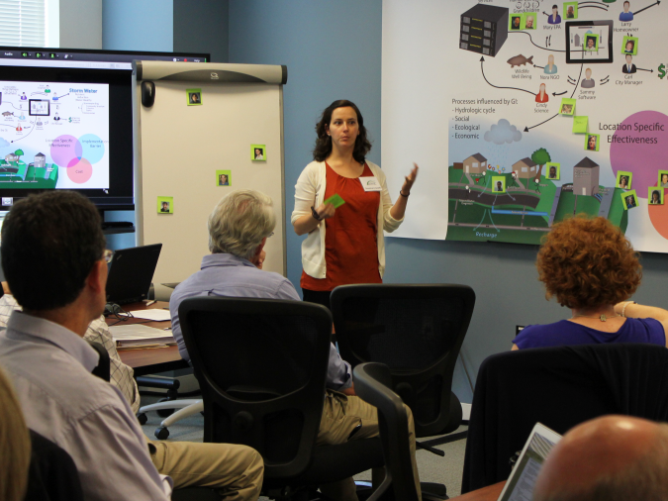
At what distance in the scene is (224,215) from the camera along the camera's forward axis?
7.55 feet

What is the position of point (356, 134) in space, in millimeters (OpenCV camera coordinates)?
(124, -626, 3712)

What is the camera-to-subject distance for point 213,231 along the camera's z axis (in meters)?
2.31

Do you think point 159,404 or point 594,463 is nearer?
point 594,463

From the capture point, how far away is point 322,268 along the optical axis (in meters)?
3.67

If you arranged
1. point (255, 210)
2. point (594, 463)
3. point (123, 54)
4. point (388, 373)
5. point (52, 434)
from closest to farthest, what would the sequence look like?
point (594, 463)
point (52, 434)
point (388, 373)
point (255, 210)
point (123, 54)

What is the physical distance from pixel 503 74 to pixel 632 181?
901 millimetres

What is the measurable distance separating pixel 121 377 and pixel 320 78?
2.88 m

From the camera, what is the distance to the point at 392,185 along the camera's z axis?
13.7 ft

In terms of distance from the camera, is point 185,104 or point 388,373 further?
point 185,104

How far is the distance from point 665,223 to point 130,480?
287cm

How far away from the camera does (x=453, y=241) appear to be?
398 cm

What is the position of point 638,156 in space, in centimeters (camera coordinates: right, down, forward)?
(148, -46, 328)

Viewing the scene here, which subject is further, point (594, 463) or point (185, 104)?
point (185, 104)

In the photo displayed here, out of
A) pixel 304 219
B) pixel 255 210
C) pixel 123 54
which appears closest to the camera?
pixel 255 210

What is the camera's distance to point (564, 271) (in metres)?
1.72

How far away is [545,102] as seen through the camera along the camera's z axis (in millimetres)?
3539

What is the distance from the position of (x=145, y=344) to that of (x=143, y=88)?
1950mm

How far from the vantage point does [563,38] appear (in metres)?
3.46

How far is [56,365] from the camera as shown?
3.78ft

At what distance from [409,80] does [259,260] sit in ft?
6.72

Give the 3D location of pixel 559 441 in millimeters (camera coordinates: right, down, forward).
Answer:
(202, 170, 606)

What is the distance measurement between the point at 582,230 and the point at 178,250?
2.78 m
